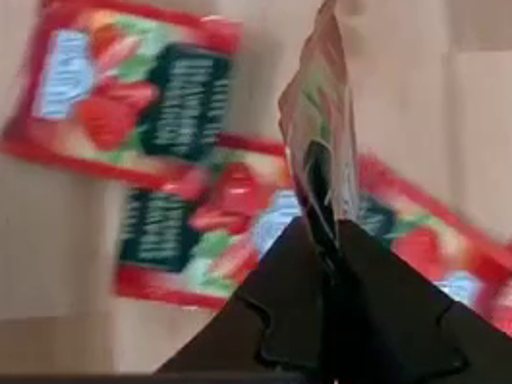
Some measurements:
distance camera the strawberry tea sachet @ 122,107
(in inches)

8.9in

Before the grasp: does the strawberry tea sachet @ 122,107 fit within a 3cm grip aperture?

no

